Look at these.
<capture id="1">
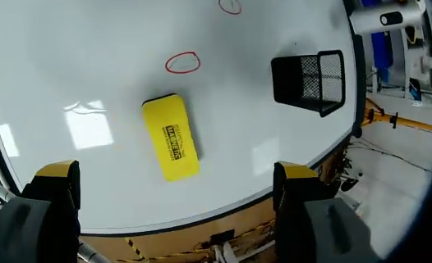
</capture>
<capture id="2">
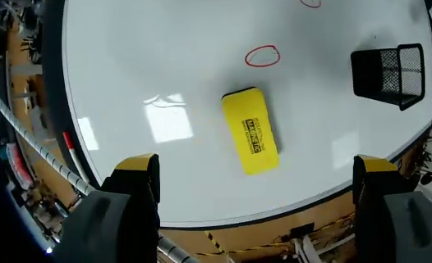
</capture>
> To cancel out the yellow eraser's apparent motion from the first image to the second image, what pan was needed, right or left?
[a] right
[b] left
a
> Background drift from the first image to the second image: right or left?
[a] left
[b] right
b
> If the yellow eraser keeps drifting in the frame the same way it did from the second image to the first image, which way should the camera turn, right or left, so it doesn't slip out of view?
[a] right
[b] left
b
